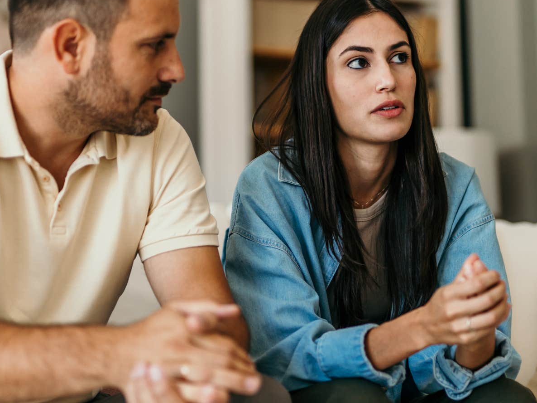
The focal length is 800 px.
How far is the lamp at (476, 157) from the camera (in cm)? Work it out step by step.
Edge pixels: (433, 130), (501, 208)
Physical size ≈ 41.6 cm
Size in pixels = √((501 − 433)² + (208 − 130)²) = 103 px
Distance from the camera = focal length × physical size / size in pixels = 800 × 41.6 / 103 = 323.1 cm
